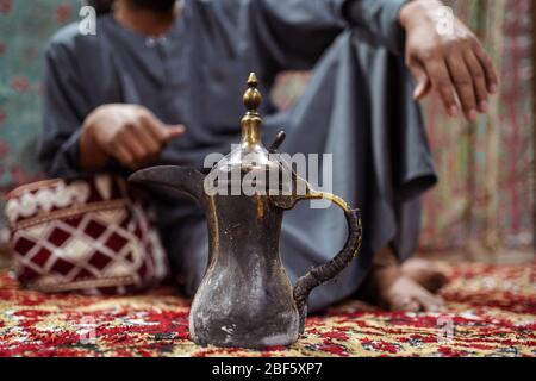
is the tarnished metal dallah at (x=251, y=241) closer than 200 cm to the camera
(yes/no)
Yes.
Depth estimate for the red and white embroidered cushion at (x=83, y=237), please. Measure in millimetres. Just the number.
1577
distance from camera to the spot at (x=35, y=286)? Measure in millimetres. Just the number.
1594
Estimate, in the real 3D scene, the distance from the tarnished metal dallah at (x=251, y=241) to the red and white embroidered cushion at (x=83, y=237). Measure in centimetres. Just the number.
62.5
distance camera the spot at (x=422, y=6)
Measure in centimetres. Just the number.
132.0
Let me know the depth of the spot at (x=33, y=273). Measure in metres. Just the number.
1.584
